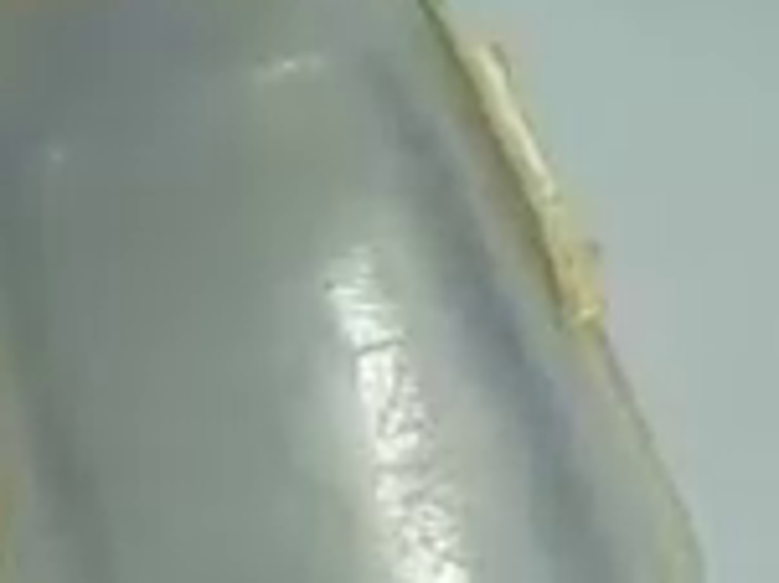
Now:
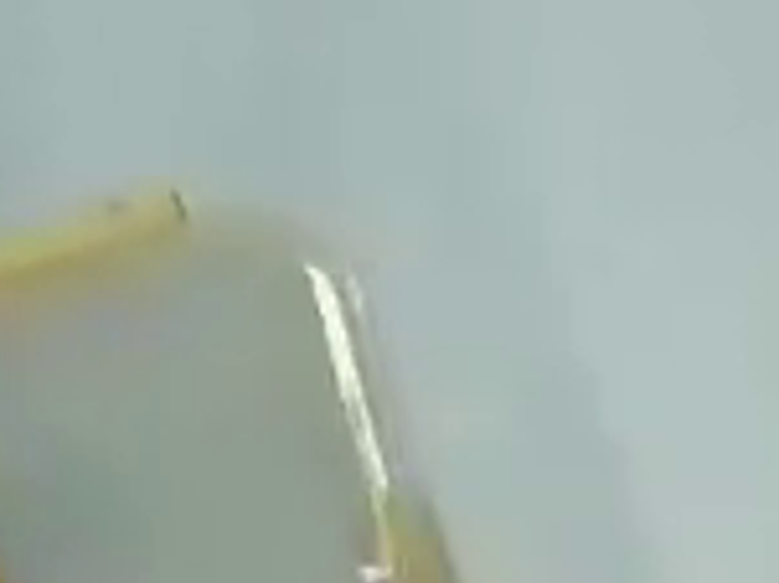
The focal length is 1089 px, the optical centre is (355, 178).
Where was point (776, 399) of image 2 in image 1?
[712, 59]
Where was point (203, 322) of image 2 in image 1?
[220, 33]
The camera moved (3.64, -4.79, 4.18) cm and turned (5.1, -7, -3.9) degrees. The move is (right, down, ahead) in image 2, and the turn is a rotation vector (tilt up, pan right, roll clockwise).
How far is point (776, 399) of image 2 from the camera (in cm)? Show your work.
Same point in image 1: (712, 59)
Lens distortion: too large to triangulate
Depth ≈ 22.0 cm
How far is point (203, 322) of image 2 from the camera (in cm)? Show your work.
Same point in image 1: (220, 33)
Lens distortion: small
Without the rotation = (220, 33) rotated by (-5.1, 7, 3.9) degrees = (361, 127)
Parallax in y = 127 - 322 = -195 px
Pixels from centre = 127 - 178 = -51 px
Depth = (focal length · move down - pixels from centre · move ahead) / parallax = (1089 · (-4.79) - (-51) · 4.18) / (-195) = (-5216.31 - (-213.18)) / (-195) = -5003.13 / (-195) = 25.7 cm
